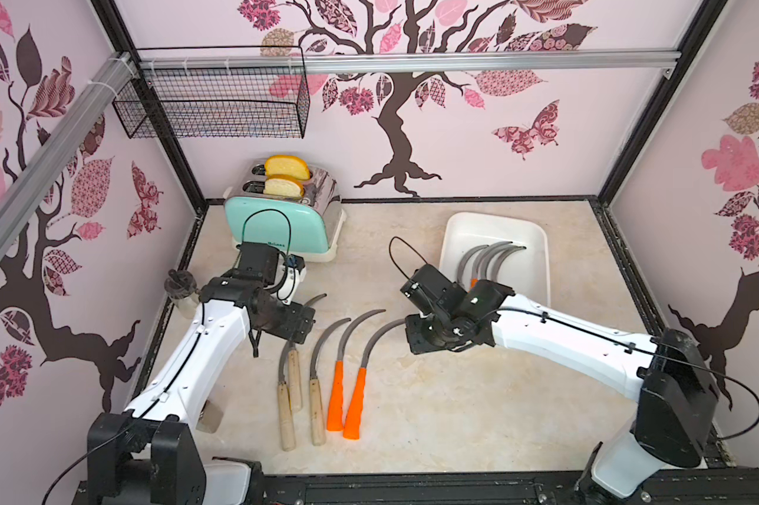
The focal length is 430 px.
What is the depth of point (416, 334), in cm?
73.5
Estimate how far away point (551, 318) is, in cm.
53.0
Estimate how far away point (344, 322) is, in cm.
99.6
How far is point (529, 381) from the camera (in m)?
0.90
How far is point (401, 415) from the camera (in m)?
0.86
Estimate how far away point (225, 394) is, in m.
0.90
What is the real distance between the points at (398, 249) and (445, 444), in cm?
48.9
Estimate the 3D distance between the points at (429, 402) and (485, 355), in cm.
16.4
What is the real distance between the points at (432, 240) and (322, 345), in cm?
41.2
